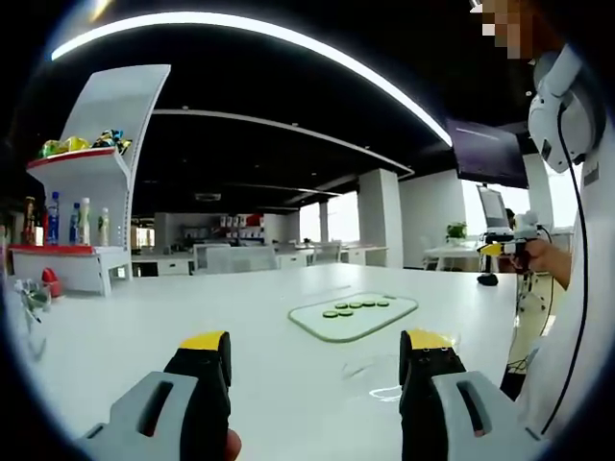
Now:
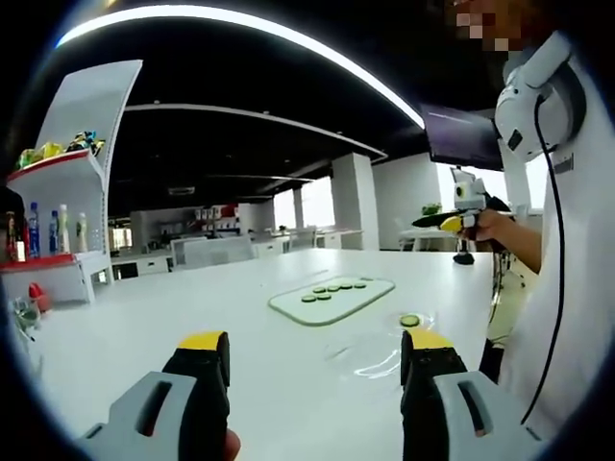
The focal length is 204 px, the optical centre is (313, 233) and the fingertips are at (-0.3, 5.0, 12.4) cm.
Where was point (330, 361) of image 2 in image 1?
[346, 380]
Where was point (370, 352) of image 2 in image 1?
[388, 374]
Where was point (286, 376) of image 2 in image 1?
[299, 392]
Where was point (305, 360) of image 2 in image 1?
[320, 377]
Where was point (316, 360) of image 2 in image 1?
[332, 378]
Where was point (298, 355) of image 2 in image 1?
[314, 371]
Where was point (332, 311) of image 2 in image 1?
[353, 328]
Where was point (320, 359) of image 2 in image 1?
[336, 377]
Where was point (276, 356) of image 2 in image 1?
[291, 370]
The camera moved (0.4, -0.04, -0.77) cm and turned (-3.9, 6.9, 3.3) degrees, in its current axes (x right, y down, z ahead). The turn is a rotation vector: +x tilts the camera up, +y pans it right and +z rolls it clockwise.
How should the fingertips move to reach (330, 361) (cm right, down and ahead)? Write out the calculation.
In image 1: (346, 380)
Lens distortion: too large to triangulate
Depth by eye ≈ 22.2 cm
Right of the camera ≈ 2.1 cm
Down from the camera ≈ 16.2 cm
Offset = (right, down, depth) − fingertips = (2.1, 16.2, 22.2) − (-0.3, 5.0, 12.4) = (2.4, 11.2, 9.8) cm
Is that point where the fingertips would close? no
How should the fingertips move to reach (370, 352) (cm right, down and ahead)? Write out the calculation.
In image 1: (388, 374)
Lens distortion: too large to triangulate
Depth by eye ≈ 22.8 cm
Right of the camera ≈ 7.5 cm
Down from the camera ≈ 15.7 cm
Offset = (right, down, depth) − fingertips = (7.5, 15.7, 22.8) − (-0.3, 5.0, 12.4) = (7.8, 10.7, 10.4) cm
Is that point where the fingertips would close? no
